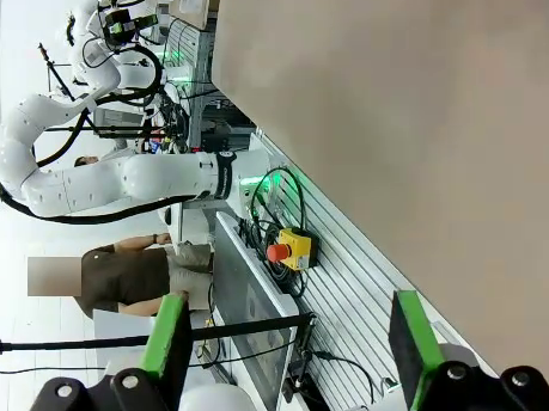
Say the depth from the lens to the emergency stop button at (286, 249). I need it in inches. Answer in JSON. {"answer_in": 36.6}
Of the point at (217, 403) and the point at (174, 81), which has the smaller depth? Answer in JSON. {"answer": "point at (217, 403)"}
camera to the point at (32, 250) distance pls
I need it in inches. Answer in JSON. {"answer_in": 145.4}
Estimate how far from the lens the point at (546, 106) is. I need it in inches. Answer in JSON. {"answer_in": 11.6}
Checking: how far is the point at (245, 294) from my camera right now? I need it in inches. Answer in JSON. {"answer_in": 48.7}
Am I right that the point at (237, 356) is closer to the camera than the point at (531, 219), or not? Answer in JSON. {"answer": false}
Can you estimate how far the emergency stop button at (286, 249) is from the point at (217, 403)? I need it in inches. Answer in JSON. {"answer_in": 20.2}
